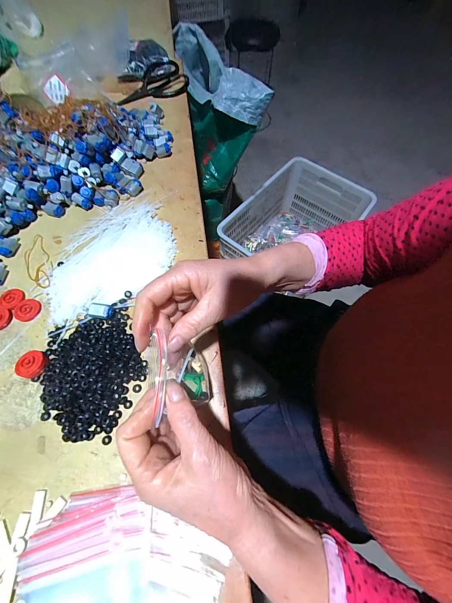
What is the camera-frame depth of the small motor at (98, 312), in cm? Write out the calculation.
Opposite edges: (87, 309), (113, 312)
Real size across the line of sight ≈ 3.4 cm
Apparent size = √((113 - 87)² + (312 - 309)²) = 26 px
Focal length ≈ 240 px
Distance = focal length × real size / apparent size = 240 × 3.4 / 26 = 31.4 cm
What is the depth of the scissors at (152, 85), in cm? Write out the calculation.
Opposite edges: (118, 101), (187, 90)
Real size across the line of sight ≈ 16.1 cm
Apparent size = √((187 - 118)² + (101 - 90)²) = 70 px
Distance = focal length × real size / apparent size = 240 × 16.1 / 70 = 55.2 cm
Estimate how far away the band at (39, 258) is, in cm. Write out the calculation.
Opposite edges: (33, 239), (49, 286)
Real size across the line of sight ≈ 7.6 cm
Apparent size = √((49 - 33)² + (286 - 239)²) = 50 px
Distance = focal length × real size / apparent size = 240 × 7.6 / 50 = 36.5 cm
